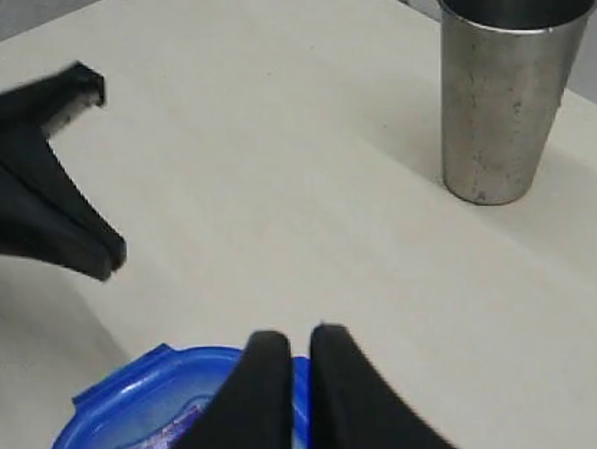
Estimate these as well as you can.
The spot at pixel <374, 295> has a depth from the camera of 470 mm.
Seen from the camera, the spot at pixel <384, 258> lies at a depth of 492 mm.
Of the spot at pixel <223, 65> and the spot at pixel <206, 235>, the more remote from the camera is the spot at pixel <223, 65>.
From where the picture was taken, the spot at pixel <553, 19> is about 456 mm away.
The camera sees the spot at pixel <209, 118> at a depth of 612 mm.
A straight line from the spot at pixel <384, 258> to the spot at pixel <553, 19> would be 187 mm long.
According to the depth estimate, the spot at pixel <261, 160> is 569 mm from the camera.
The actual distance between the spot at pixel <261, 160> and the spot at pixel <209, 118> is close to 75 mm.
